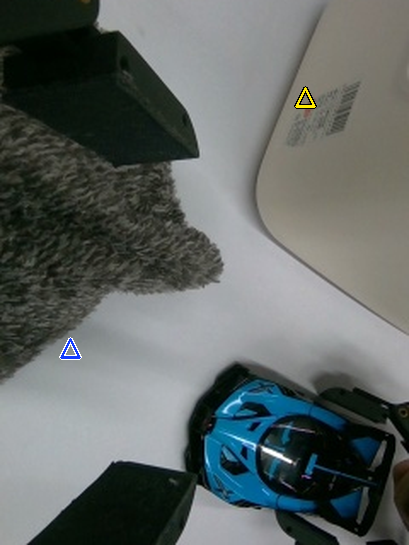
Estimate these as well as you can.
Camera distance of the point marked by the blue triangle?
16.2 centimetres

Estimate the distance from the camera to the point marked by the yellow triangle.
19.1 centimetres

